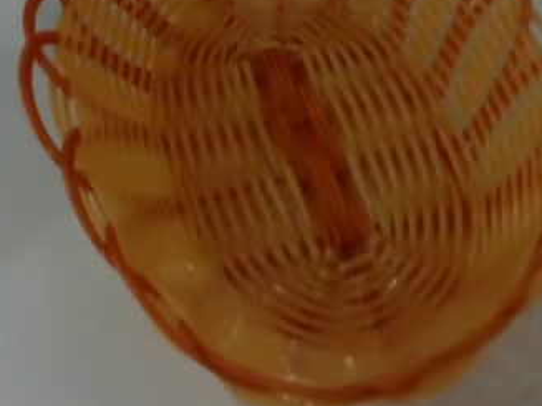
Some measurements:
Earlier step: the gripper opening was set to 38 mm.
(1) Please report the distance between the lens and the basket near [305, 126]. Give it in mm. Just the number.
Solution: 294
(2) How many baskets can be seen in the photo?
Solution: one
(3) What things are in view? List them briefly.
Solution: a woven basket on a pale surface
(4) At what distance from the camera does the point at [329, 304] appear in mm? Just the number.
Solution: 270
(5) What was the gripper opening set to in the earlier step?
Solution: 38 mm
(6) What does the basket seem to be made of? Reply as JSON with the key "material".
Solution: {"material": "woven plastic"}
